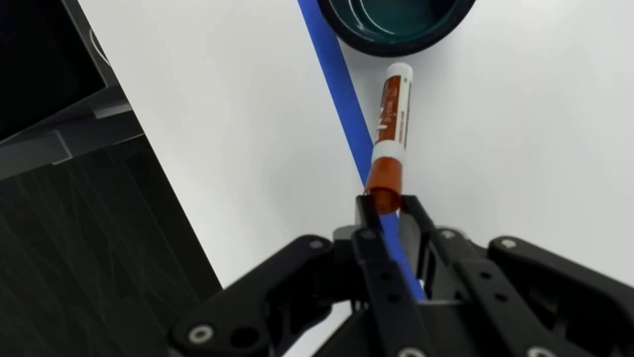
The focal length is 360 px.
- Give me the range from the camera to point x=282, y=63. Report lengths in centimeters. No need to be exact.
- approx. 36 centimeters
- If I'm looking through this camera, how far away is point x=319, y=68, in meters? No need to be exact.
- approx. 0.35 meters
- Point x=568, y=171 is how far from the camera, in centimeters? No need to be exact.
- approx. 31 centimeters
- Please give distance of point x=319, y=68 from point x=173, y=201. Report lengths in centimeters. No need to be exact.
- approx. 120 centimeters
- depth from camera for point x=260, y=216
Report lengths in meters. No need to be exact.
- approx. 0.43 meters
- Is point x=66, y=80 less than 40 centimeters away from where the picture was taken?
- no
